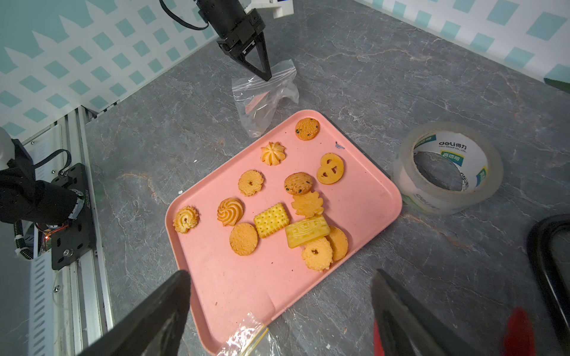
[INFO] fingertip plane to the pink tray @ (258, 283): 111mm.
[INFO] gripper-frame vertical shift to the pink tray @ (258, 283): Down by 151mm.
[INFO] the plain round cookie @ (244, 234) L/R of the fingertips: Left.
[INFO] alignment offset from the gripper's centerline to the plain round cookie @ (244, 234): Left by 54mm and down by 115mm.
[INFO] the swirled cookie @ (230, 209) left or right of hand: Left.
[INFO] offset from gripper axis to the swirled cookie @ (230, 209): Left by 78mm and down by 94mm.
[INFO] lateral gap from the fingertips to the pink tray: Left by 31mm.
